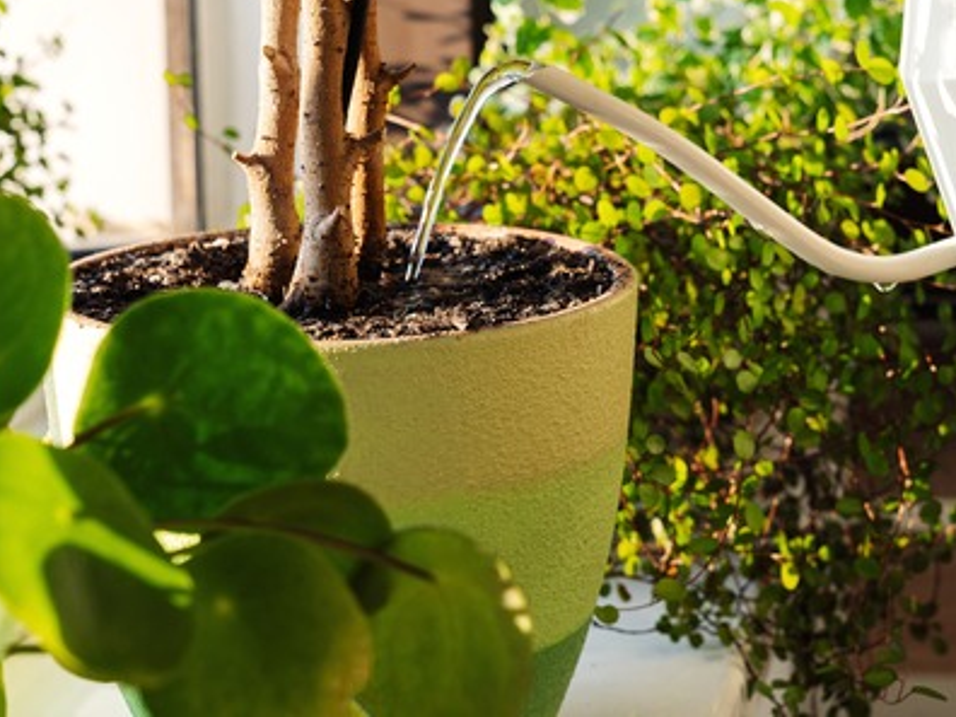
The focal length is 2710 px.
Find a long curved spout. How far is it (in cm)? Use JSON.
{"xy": [744, 191], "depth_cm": 94.1}
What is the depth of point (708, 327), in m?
1.102
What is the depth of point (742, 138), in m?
1.173
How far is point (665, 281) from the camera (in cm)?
111.7
